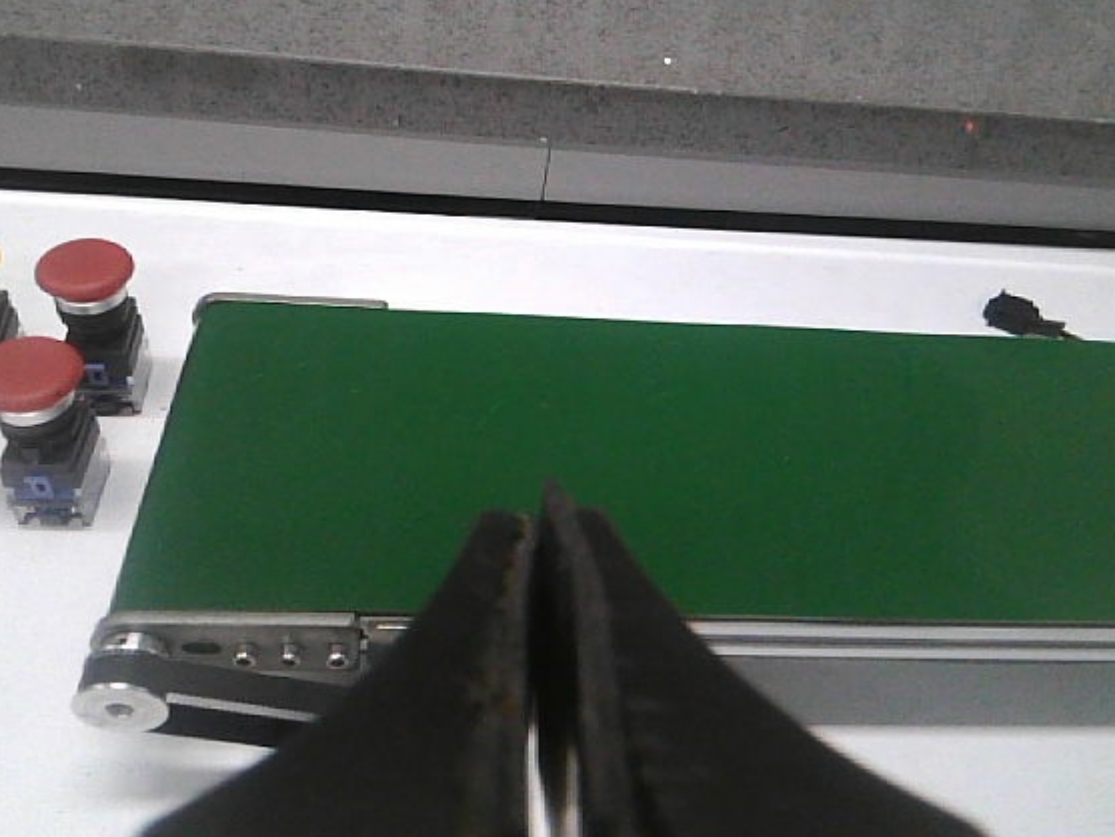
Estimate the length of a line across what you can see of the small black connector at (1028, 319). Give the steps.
Real size ≈ 5.4 cm
Opposite edges: (985, 305), (1074, 334)
Size in the image = √((1074 − 985)² + (334 − 305)²) = 94 px
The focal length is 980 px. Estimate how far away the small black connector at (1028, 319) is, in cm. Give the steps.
Depth = focal length × real size ÷ size in the image = 980 × 5.4 ÷ 94 = 56.3 cm
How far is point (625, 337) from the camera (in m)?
0.429
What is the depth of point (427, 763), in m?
0.063
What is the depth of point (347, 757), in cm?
6.4
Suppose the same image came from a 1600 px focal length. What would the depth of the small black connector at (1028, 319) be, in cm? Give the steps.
Depth = focal length × real size ÷ size in the image = 1600 × 5.4 ÷ 94 = 91.9 cm
